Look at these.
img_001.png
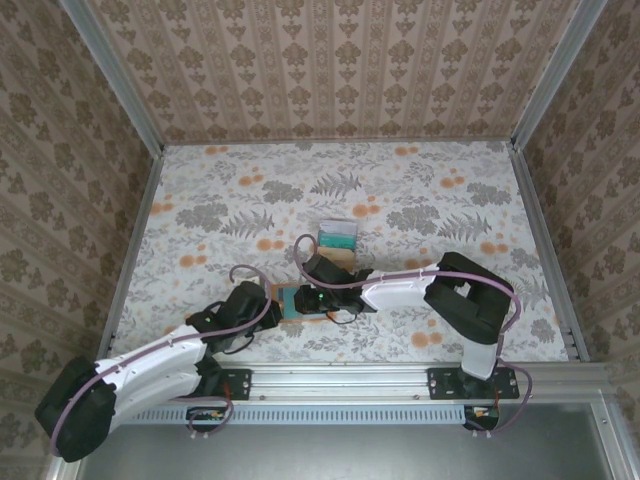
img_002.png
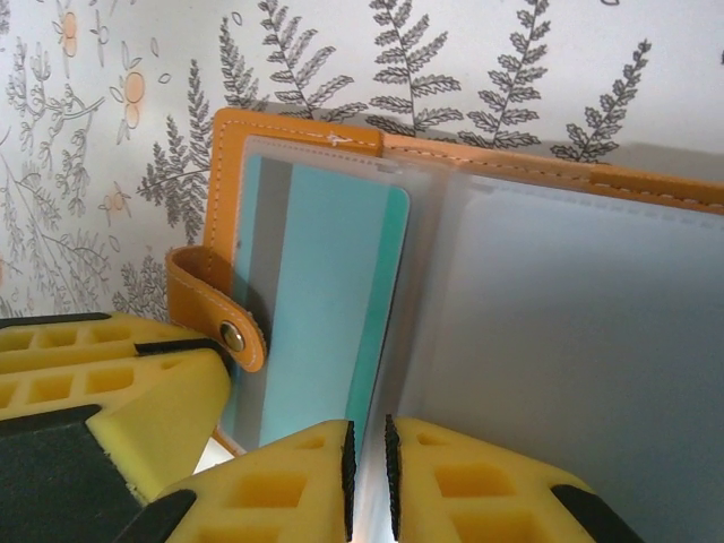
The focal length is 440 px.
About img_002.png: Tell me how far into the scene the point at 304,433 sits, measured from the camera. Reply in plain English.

The photo places the point at 304,433 at a depth of 0.082 m.

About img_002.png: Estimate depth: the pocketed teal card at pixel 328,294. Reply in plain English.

The camera sees the pocketed teal card at pixel 328,294 at a depth of 0.100 m.

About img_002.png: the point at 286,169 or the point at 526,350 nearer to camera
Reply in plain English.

Of the two, the point at 286,169 and the point at 526,350, the one nearest the camera is the point at 526,350.

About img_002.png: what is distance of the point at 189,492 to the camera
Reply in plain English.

Seen from the camera, the point at 189,492 lies at a depth of 0.063 m.

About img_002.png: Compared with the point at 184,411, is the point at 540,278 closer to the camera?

yes

